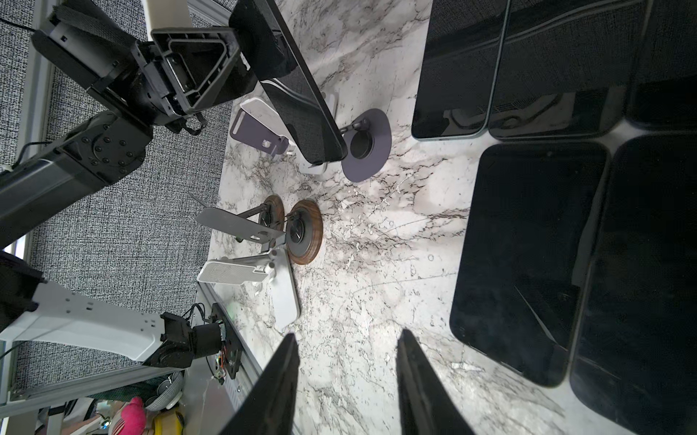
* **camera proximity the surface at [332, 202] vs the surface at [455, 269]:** the surface at [455, 269]
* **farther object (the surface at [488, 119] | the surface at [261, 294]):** the surface at [261, 294]
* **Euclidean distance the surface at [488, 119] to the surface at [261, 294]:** 43.9 cm
